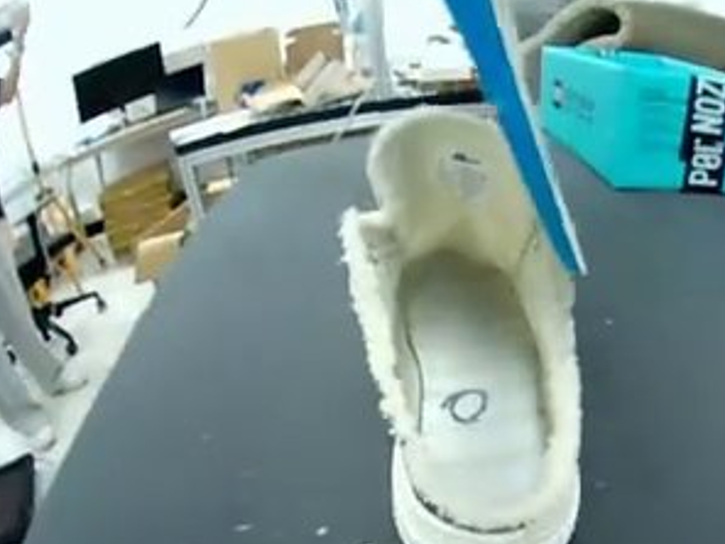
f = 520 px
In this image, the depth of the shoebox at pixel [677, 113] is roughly 19 inches.
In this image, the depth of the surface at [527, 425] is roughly 8 inches.
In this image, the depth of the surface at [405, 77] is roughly 64 inches.
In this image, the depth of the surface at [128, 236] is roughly 117 inches.
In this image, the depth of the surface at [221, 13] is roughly 114 inches.
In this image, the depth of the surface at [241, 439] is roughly 11 inches.
